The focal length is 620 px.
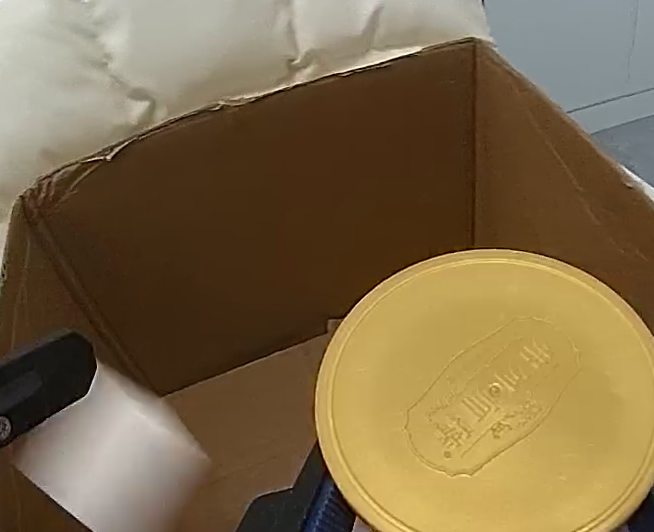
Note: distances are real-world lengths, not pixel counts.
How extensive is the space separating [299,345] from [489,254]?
0.386m

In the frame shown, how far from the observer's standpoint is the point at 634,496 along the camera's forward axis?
0.075 meters

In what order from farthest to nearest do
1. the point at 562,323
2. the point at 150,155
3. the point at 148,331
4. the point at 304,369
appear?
the point at 304,369 > the point at 148,331 > the point at 150,155 > the point at 562,323

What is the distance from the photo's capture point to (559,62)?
116.3cm

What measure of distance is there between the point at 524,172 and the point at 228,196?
0.181 m

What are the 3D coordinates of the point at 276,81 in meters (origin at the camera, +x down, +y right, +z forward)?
(-0.168, -0.052, 0.552)

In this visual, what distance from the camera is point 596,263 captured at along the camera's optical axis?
0.984 feet

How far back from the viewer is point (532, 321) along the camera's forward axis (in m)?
0.096

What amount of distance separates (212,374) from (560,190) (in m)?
0.301

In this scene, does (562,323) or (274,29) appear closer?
(562,323)

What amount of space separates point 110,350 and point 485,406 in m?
0.379

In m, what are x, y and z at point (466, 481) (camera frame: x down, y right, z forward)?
(0.031, 0.019, 0.083)

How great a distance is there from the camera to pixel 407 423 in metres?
0.091

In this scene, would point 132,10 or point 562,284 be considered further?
point 132,10

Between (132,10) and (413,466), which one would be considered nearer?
(413,466)

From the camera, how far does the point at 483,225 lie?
43.9 centimetres

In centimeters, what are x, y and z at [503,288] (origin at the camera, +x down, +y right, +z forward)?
(0.4, 3.0, 10.1)

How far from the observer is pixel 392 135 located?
382 mm

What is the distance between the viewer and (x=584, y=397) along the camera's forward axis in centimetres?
8.6

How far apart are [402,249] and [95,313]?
0.741 ft

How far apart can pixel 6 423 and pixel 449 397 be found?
97mm

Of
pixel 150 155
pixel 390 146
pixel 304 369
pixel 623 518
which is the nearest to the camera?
pixel 623 518

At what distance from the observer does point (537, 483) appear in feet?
0.263
